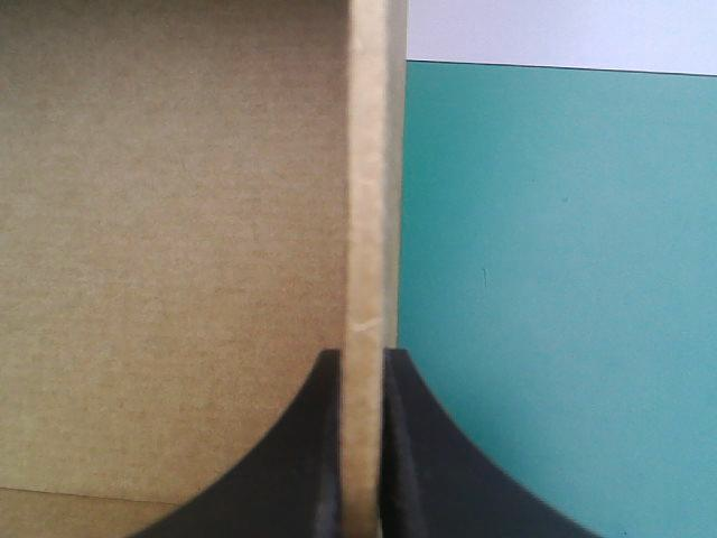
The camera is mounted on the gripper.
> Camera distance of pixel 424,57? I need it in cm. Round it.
57 centimeters
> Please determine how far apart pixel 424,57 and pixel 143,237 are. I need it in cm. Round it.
45 centimeters
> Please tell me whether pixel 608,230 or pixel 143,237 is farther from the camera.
pixel 608,230
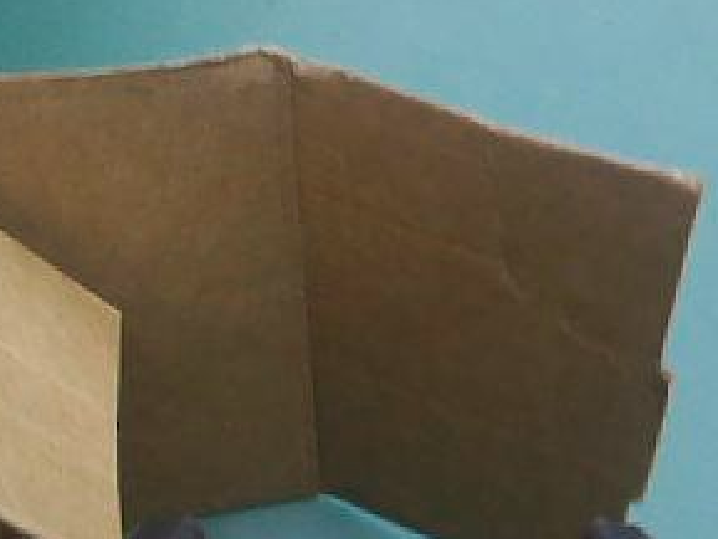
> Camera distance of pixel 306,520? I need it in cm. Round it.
41 centimeters
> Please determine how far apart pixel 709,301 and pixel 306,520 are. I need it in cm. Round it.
17 centimeters
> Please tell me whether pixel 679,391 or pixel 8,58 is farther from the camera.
pixel 8,58
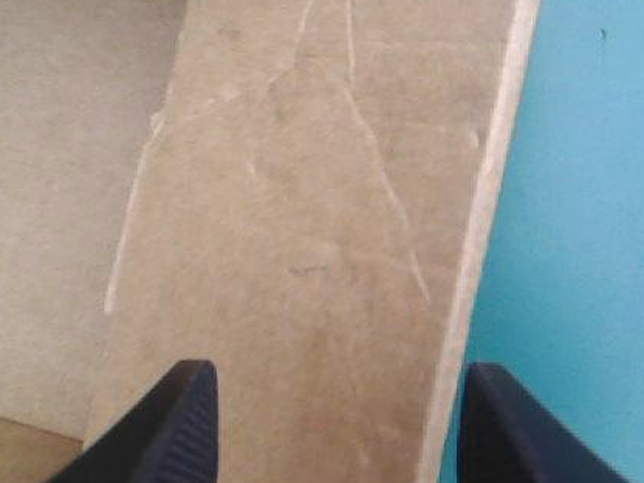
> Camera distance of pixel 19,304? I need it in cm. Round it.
29 centimeters
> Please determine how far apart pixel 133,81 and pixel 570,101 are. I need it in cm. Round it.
16 centimeters
